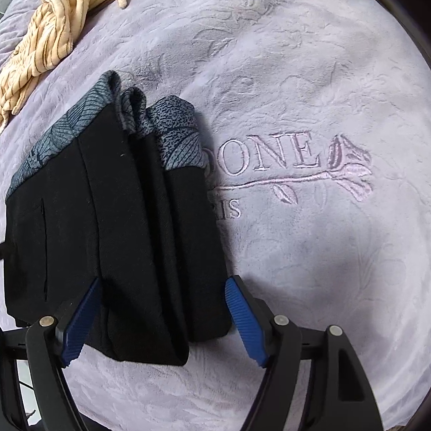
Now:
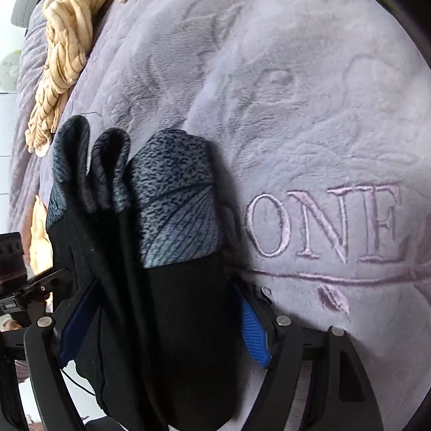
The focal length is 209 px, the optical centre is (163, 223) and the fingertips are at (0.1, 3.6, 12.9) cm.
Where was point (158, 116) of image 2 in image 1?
[156, 94]
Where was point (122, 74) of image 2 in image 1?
[135, 60]
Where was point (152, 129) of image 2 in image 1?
[152, 100]
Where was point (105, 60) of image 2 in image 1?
[104, 50]
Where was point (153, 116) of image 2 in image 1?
[151, 93]
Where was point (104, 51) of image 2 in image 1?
[102, 43]
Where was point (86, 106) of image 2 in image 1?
[74, 85]
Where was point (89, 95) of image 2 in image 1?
[78, 76]
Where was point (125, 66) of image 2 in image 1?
[140, 56]
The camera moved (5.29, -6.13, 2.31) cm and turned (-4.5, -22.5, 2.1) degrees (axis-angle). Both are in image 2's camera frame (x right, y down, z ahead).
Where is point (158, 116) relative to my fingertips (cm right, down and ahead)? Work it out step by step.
In image 1: (156, 94)
Lens distortion: large, but it mostly cancels out here
Corrected for the turn = (156, 94) rotated by (4.5, 22.5, -2.1) degrees = (238, 59)
Shift in x = 238 - 158 = 80 px
Pixels from centre = 238 - 163 = 75 px
Depth = (focal length × move right - pixels from centre × move ahead) / shift = (209 × 5.29 - 75 × 2.31) / 80 = (1105.61 - 173.25) / 80 = 932.36 / 80 = 11.7 cm
Right of the camera ≈ -0.3 cm
Down from the camera ≈ -6.6 cm
Offset = (right, down, depth) - fingertips = (-0.3, -6.6, 11.7) - (0.1, 3.6, 12.9) = (-0.4, -10.2, -1.2) cm
If I closed now, would that point be between the fingertips? no
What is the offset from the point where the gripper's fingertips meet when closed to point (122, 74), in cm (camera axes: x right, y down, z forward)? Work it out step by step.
In image 1: (135, 60)
Lens distortion: large, but it mostly cancels out here
Corrected for the turn = (135, 60) rotated by (4.5, 22.5, -2.1) degrees = (212, 28)
Shift in x = 212 - 122 = 90 px
Pixels from centre = 212 - 163 = 49 px
Depth = (focal length × move right - pixels from centre × move ahead) / shift = (209 × 5.29 - 49 × 2.31) / 90 = (1105.61 - 113.19) / 90 = 992.42 / 90 = 11.0 cm
Right of the camera ≈ -2.7 cm
Down from the camera ≈ -9.8 cm
Offset = (right, down, depth) - fingertips = (-2.7, -9.8, 11.0) - (0.1, 3.6, 12.9) = (-2.8, -13.4, -1.9) cm
If I closed now, would that point be between the fingertips? no
